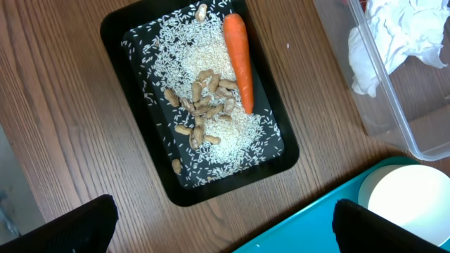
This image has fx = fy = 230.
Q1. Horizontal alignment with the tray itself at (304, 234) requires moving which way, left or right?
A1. It's right for the tray itself at (304, 234).

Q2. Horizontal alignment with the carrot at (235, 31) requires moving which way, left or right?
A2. It's right for the carrot at (235, 31).

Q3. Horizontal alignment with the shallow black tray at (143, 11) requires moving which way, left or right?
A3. It's left for the shallow black tray at (143, 11).

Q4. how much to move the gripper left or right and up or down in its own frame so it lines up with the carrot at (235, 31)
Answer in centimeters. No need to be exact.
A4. In the gripper's frame, pointing the fingers straight at the carrot at (235, 31) calls for a shift of 1 cm to the right and 5 cm up.

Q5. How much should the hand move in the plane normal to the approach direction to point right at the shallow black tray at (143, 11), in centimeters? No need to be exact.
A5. Shift 11 cm to the left and 8 cm up.

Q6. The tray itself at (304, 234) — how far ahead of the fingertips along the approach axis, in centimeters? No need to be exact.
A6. That'd be 17 cm.

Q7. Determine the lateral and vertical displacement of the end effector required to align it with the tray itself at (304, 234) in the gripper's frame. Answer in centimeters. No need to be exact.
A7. To line the gripper up with the tray itself at (304, 234) in its own frame, it should move 12 cm to the right and 23 cm down.

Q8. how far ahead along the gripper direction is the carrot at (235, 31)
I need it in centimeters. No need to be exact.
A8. Roughly 25 cm ahead of the tips.

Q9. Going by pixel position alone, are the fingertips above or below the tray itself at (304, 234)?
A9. The fingertips appear above the tray itself at (304, 234) in the image.

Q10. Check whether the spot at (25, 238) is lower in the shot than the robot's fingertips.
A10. Yes.

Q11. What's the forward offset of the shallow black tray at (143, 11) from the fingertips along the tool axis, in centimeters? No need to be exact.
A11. Estimated 28 cm.

